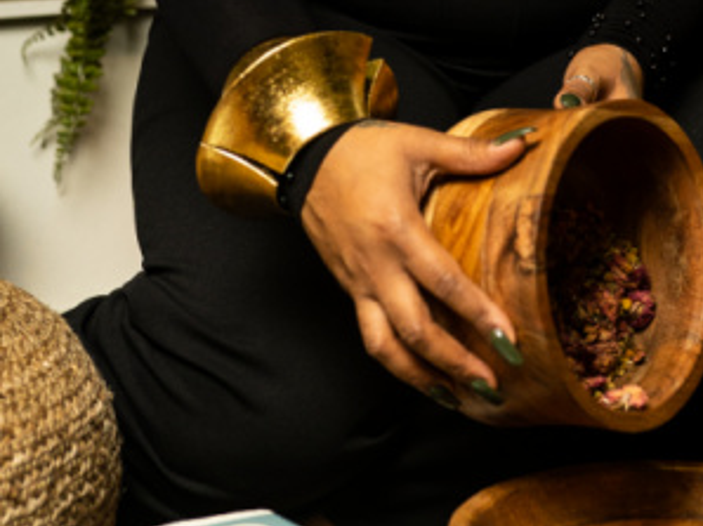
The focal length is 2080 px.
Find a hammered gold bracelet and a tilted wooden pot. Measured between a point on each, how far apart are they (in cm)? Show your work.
Hammered gold bracelet: at (286, 114), depth ≈ 119.7 cm
Tilted wooden pot: at (633, 206), depth ≈ 123.8 cm
Offset in the image plane ≈ 20.8 cm
Depth offset = 123.8 - 119.7 = 4.1 cm
Straight-line distance = √(offset in the image plane² + depth offset²) = √(20.8² + 4.1²) = 21.2 cm
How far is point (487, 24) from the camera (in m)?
1.402
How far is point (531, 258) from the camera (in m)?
1.069
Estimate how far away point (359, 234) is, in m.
1.136
